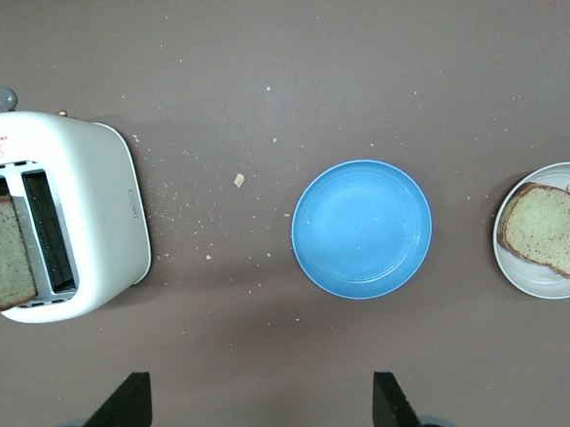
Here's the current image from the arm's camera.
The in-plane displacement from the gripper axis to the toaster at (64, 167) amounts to 215 mm left and 114 mm up.
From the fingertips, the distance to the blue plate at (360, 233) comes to 410 mm.
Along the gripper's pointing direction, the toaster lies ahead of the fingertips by 225 mm.
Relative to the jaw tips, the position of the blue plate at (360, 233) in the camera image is higher.
